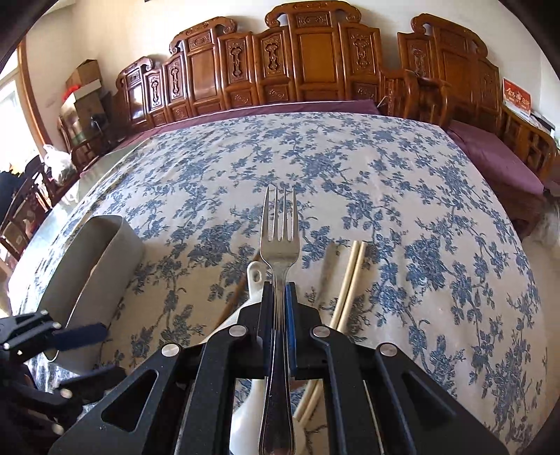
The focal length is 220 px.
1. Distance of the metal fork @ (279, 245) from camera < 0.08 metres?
no
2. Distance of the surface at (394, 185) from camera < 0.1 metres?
no
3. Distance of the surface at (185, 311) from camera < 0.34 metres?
yes
